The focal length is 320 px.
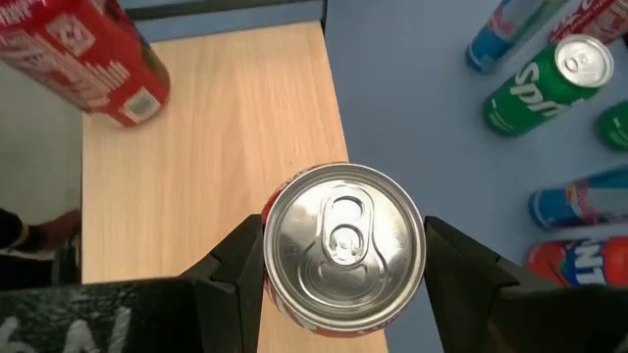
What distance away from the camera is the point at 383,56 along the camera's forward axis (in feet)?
1.405

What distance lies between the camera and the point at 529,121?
0.353 m

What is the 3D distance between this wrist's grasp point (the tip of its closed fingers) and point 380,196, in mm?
20

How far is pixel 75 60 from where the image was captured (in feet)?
0.523

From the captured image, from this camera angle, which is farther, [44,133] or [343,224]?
[44,133]

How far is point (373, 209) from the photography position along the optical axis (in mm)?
95

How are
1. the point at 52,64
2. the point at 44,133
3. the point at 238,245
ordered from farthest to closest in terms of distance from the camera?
1. the point at 44,133
2. the point at 52,64
3. the point at 238,245

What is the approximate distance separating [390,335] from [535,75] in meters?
0.303

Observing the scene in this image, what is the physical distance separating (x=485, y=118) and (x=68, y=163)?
1.490m

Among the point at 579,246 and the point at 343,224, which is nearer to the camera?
the point at 343,224

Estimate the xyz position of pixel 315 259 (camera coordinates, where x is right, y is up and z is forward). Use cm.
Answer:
(0.0, -2.3, 9.1)

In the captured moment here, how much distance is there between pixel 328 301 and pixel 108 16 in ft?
0.588

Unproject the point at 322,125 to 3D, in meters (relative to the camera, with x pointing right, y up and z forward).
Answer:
(0.004, 0.042, 0.244)

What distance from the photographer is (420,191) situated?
38.2 centimetres

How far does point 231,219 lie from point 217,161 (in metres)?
0.044

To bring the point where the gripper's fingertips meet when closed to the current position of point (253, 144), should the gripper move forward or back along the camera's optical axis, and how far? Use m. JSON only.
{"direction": "forward", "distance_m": 0.130}

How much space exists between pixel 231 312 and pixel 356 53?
42.0 cm

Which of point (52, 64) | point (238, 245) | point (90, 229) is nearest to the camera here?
point (238, 245)

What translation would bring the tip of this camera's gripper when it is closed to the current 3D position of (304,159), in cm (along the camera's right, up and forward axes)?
(-2.0, 3.3, 12.8)

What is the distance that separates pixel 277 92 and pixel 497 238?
0.987ft

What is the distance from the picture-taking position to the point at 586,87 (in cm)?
28.8

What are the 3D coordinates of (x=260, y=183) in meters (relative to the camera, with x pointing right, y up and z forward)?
(-0.041, -0.003, 0.232)

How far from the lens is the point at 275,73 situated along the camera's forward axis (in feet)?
0.829

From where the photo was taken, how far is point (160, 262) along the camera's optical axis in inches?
8.48

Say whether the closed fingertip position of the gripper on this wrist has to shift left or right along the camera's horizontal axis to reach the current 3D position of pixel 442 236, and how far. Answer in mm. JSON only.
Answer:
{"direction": "right", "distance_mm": 24}

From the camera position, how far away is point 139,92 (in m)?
0.206
